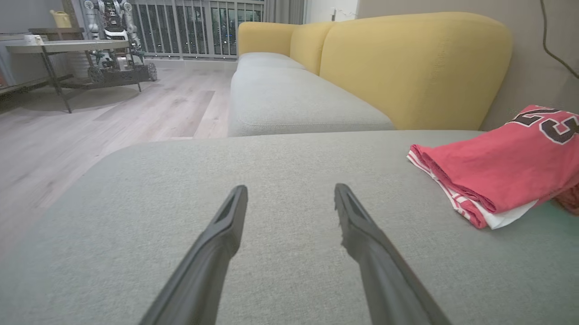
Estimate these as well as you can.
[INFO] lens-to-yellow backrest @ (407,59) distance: 73.9 centimeters
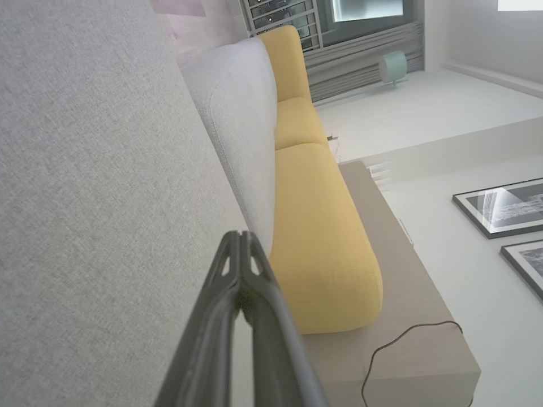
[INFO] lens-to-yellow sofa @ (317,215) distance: 111.4 centimeters
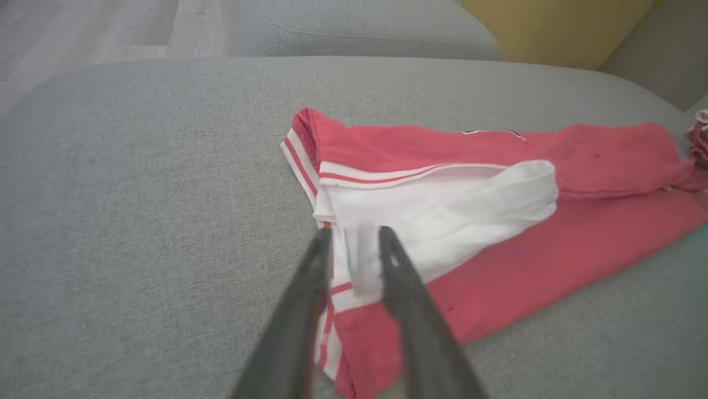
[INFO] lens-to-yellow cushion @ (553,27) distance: 57.0 centimeters
